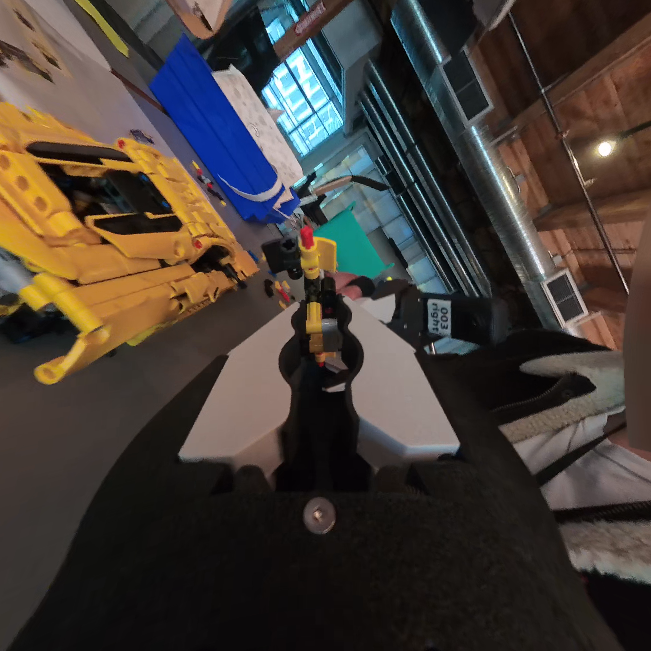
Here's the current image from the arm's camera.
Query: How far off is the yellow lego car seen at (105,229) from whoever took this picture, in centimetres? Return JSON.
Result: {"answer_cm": 11.5}
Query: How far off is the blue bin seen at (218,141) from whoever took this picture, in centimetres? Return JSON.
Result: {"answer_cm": 48.5}
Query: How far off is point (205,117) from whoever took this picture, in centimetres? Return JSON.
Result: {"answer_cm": 47.5}
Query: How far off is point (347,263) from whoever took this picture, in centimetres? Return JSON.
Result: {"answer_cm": 147.7}
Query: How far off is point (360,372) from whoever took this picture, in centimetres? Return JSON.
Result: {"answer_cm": 8.6}
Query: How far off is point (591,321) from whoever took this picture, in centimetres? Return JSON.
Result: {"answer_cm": 376.3}
